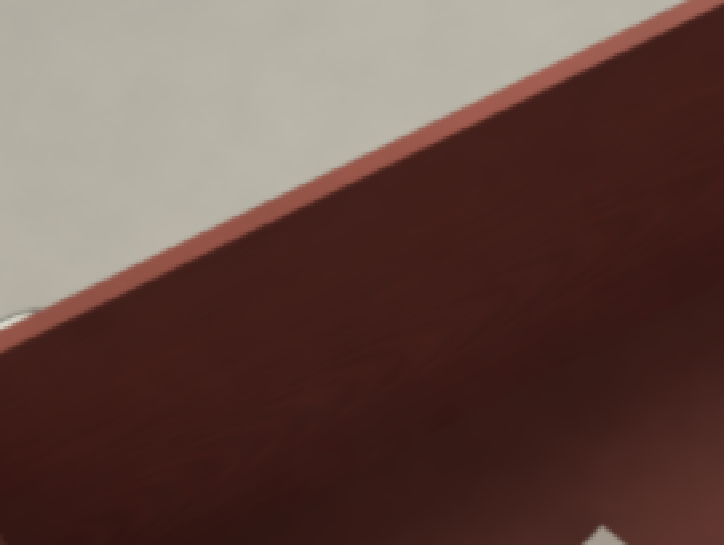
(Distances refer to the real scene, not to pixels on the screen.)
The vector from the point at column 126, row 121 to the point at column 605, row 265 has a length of 123.0 cm.
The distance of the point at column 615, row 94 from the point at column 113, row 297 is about 19.2 cm.
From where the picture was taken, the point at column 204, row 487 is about 71.5 cm away.
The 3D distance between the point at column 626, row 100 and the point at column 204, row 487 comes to 22.8 cm.
